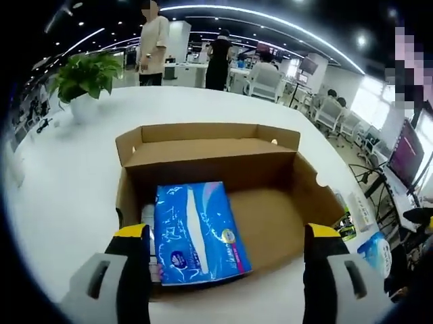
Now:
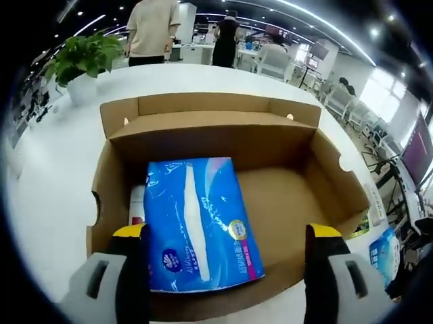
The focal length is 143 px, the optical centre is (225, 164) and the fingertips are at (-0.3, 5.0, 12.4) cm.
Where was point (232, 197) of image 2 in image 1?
[224, 212]
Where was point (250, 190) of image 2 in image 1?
[239, 206]
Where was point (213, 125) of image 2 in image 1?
[208, 157]
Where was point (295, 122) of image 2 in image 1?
[278, 147]
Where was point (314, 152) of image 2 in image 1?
[295, 171]
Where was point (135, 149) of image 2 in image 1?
[145, 175]
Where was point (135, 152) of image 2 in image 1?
[145, 177]
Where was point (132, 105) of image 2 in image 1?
[137, 134]
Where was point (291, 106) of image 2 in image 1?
[275, 132]
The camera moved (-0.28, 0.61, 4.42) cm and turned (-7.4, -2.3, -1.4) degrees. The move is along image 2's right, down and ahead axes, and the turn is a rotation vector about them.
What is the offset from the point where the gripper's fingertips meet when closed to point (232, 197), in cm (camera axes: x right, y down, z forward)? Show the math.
In image 1: (224, 212)
Lens distortion: small
Corrected for the turn = (224, 212) rotated by (7.4, 2.3, 1.4) degrees = (229, 192)
Disparity in y = 192 - 197 = -5 px, too small to triangulate
Depth: about 13.5 cm
Right of the camera = (x - centre x) * depth / focal length = (232 - 225) * 13.5 / 143 = 0.7 cm
Down from the camera = (y - centre y) * depth / focal length = (197 - 164) * 13.5 / 143 = 3.1 cm
Offset = (right, down, depth) - fingertips = (0.7, 3.1, 13.5) - (-0.3, 5.0, 12.4) = (1.0, -1.9, 1.1) cm
Between the fingers? no
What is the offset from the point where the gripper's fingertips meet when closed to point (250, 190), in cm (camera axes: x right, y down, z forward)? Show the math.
In image 1: (239, 206)
Lens distortion: small
Corrected for the turn = (239, 206) rotated by (7.4, 2.3, 1.4) degrees = (244, 187)
Disparity in x = 244 - 250 = -6 px, too small to triangulate
Depth: about 20.1 cm
Right of the camera: about 3.7 cm
Down from the camera: about 3.7 cm
Offset = (right, down, depth) - fingertips = (3.7, 3.7, 20.1) - (-0.3, 5.0, 12.4) = (4.0, -1.3, 7.7) cm
Between the fingers? no
